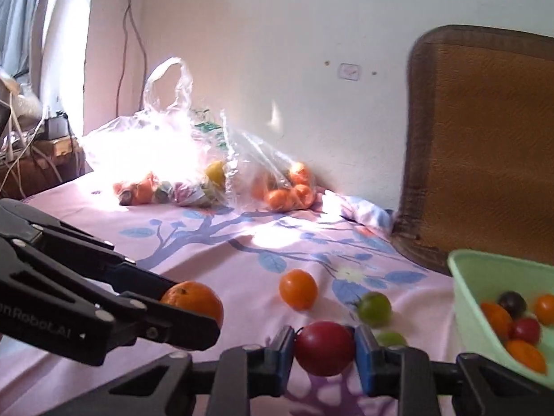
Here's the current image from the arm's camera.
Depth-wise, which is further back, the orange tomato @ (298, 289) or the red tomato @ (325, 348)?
orange tomato
